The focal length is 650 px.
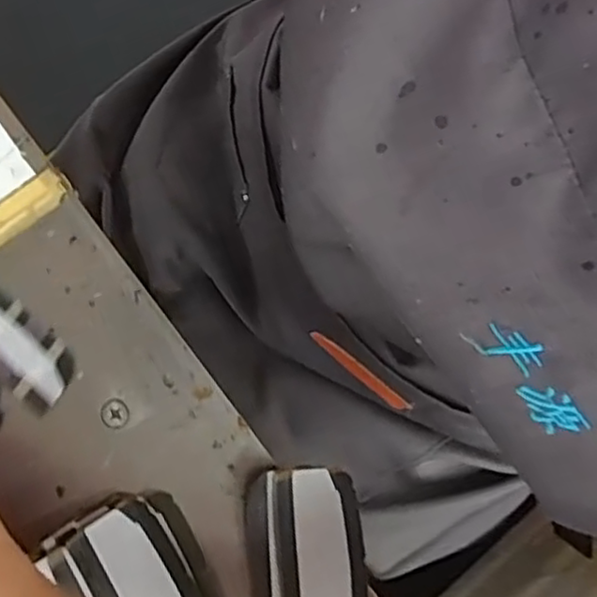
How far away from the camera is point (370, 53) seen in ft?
0.727

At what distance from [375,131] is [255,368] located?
25.4cm

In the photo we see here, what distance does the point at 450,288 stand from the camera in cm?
23.4

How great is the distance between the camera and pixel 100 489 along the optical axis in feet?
0.933

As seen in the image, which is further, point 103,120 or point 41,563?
point 103,120

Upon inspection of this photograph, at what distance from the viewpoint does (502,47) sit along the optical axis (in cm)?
19.2

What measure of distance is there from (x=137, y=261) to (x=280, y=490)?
22.7 cm

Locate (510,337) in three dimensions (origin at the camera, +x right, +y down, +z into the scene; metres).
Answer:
(0.063, 0.009, 0.228)

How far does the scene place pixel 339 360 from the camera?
427 millimetres

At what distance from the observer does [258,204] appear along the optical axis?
40.5cm

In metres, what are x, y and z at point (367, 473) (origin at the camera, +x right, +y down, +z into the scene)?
(0.038, 0.108, 0.468)

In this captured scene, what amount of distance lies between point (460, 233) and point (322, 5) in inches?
3.76

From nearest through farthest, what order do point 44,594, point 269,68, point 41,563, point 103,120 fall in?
point 44,594
point 41,563
point 269,68
point 103,120

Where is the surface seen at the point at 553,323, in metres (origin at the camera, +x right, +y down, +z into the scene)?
(0.072, 0.004, 0.220)

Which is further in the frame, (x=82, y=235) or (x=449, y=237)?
(x=82, y=235)

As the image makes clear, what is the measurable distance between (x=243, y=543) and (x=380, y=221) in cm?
15.0

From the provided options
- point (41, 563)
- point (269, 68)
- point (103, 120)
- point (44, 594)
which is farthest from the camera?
point (103, 120)

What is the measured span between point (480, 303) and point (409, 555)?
318mm

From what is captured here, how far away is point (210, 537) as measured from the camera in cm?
29.5

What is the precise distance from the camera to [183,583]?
286 millimetres

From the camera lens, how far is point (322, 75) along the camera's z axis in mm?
236

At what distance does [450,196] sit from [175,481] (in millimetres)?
166

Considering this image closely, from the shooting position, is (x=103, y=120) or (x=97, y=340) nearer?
(x=97, y=340)
